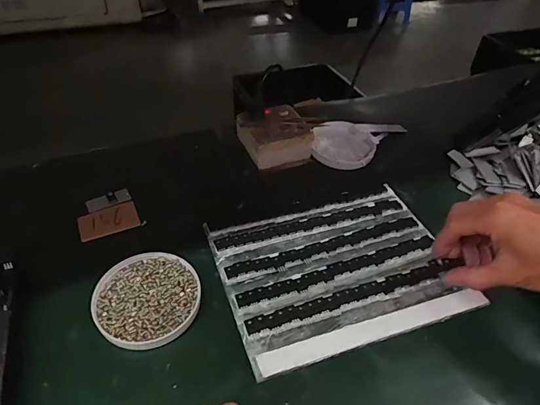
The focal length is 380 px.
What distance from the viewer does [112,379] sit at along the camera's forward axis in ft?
1.042

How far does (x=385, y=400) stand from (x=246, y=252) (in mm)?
194

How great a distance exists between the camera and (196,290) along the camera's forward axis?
0.373 m

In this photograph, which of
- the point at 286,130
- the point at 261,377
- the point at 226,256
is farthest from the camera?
the point at 286,130

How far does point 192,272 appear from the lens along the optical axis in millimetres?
386

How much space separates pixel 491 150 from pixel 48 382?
627mm

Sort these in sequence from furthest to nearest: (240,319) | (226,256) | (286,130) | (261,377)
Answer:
(286,130) → (226,256) → (240,319) → (261,377)

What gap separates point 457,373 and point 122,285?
1.061 feet

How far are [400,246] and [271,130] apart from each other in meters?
0.233

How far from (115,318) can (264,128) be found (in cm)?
31.0

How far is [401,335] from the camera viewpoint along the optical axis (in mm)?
357

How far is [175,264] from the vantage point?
0.393 m

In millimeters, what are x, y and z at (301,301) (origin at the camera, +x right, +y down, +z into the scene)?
(30, 96, 370)

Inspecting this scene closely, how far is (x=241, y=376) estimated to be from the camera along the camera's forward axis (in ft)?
1.064

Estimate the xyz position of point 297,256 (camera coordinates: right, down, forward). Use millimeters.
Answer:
(30, 58, 408)

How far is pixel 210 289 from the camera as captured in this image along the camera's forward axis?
38.5 cm

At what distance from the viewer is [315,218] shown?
451mm

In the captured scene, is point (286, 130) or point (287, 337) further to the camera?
point (286, 130)

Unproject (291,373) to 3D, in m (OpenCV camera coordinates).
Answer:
(0.018, 0.147, 0.326)

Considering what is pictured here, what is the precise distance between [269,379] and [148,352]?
10.7 cm

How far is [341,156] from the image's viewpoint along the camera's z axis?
0.546 meters

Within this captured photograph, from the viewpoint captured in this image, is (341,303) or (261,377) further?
(341,303)
